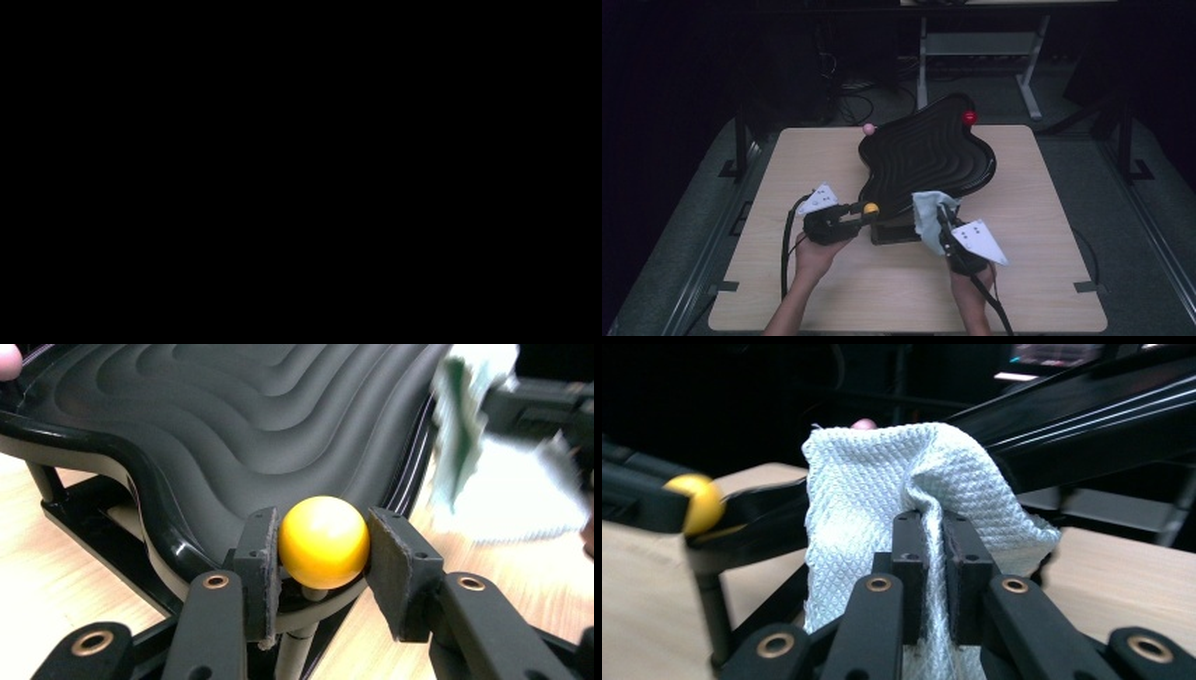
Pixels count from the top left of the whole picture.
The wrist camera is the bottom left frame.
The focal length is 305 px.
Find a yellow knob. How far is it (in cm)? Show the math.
Location: (322, 542)
Endpoints: (284, 569), (362, 517)
Size in pixels = √((362 - 284)² + (569 - 517)²) = 94 px
Real size ≈ 3.0 cm
Depth = focal length · real size / size in pixels = 305 · 3.0 / 94 = 9.7 cm
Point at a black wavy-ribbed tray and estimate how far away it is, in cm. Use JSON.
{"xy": [231, 413], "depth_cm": 18.2}
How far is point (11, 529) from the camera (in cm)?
25.1
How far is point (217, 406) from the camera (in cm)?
18.4
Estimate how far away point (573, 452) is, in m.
0.158
